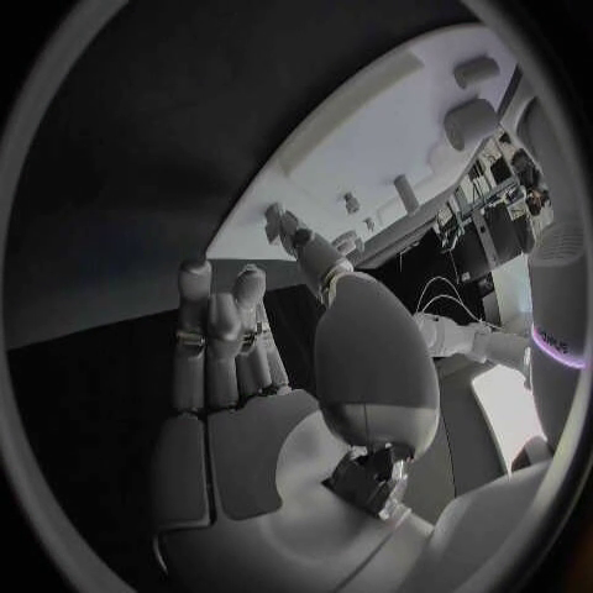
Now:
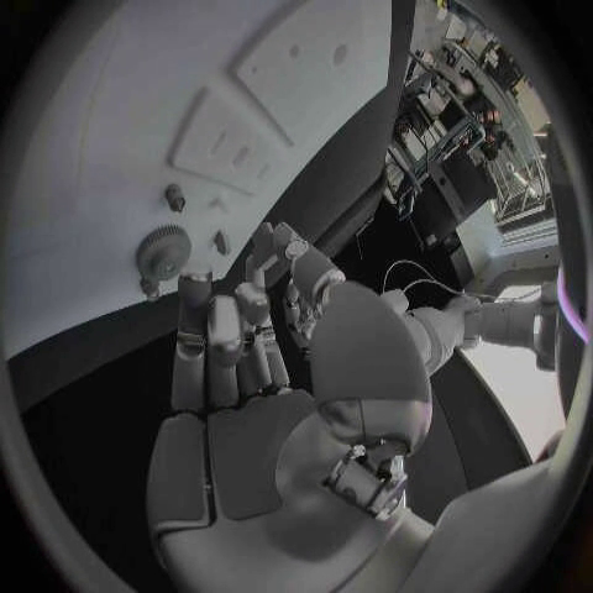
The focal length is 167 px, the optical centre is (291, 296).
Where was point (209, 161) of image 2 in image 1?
[386, 214]
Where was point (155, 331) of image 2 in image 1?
[282, 283]
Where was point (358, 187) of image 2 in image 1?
[419, 223]
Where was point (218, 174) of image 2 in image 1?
[383, 218]
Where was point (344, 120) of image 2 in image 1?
[429, 199]
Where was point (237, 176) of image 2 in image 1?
[386, 219]
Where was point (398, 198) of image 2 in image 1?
[443, 232]
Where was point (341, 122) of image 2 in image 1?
[427, 199]
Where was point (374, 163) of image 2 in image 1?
[434, 211]
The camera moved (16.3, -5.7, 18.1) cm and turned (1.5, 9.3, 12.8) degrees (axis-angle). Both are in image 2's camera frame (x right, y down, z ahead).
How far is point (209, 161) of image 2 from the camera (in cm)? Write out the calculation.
Same point in image 1: (386, 214)
Lens distortion: too large to triangulate
Estimated depth ≈ 10.6 cm
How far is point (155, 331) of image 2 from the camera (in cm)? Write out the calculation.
Same point in image 1: (282, 283)
Lens distortion: too large to triangulate
Estimated depth ≈ 25.3 cm
